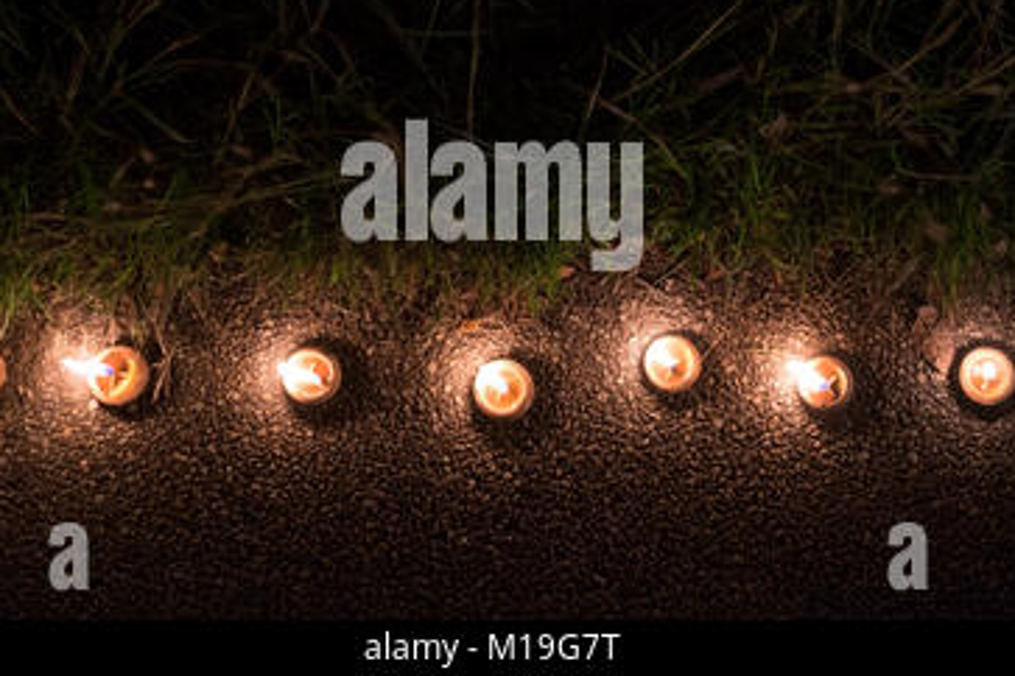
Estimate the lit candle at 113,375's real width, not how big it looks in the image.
2.1in

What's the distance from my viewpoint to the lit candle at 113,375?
34.3in

